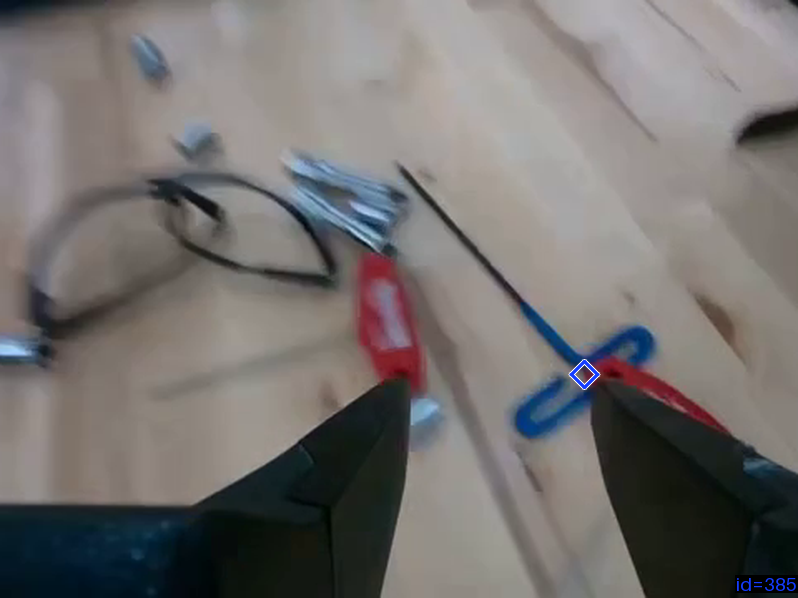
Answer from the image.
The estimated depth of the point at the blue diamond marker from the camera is 9.5 inches.
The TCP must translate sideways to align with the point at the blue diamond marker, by 1.9 inches to the right.
